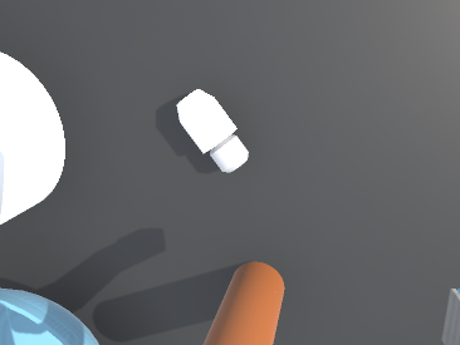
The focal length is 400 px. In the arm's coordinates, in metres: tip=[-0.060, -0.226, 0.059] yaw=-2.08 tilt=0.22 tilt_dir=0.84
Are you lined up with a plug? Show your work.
Plug: pixel (211, 129)
Spot straight below the gripper: (278, 158)
Gap right in the image ~ -0.026 m
Gap up in the image ~ 0.016 m
Image right, in the arm's axes = (cos(yaw), sin(yaw)) = (cos(-2.08), sin(-2.08)) = (-0.487, -0.873)
Image up, in the arm's axes = (-sin(yaw), cos(yaw)) = (0.873, -0.487)
Move = gap right * image right + gap up * image up = -0.026 * (-0.487, -0.873) + 0.016 * (0.873, -0.487) = (0.027, 0.015) m
Target = tip + move = (-0.060, -0.226) + (0.027, 0.015) = (-0.033, -0.211) m
Length of the move = sqrt(0.027**2 + 0.015**2) = 0.031 m
Lined up (within 0.02 m)? 0.031 >= 0.02, so no
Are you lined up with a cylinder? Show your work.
Cylinder: pixel (244, 321)
Spot straight below the gripper: (278, 158)
Gap right in the image ~ -0.007 m
Gap up in the image ~ -0.055 m
Image right, in the arm's axes = (cos(yaw), sin(yaw)) = (cos(-2.08), sin(-2.08)) = (-0.487, -0.873)
Image up, in the arm's axes = (-sin(yaw), cos(yaw)) = (0.873, -0.487)
Move = gap right * image right + gap up * image up = -0.007 * (-0.487, -0.873) + (-0.055) * (0.873, -0.487) = (-0.045, 0.033) m
Target = tip + move = (-0.060, -0.226) + (-0.045, 0.033) = (-0.105, -0.193) m
Length of the move = sqrt((-0.045)**2 + 0.033**2) = 0.056 m
Lined up (within 0.02 m)? 0.056 >= 0.02, so no
